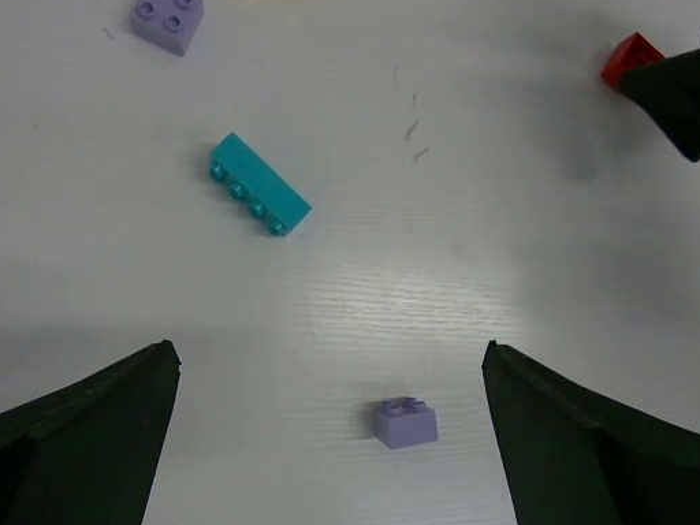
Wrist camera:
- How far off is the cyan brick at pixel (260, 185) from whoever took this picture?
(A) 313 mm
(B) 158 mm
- A
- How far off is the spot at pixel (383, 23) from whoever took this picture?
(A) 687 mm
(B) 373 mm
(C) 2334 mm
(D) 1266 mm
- B
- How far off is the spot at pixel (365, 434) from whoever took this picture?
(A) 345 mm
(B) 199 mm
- A
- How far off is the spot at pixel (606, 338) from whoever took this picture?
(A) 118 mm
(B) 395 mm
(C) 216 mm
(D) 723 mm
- B
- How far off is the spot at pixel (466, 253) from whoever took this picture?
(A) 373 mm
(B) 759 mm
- A
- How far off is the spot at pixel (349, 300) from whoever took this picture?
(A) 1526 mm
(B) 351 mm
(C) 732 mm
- B
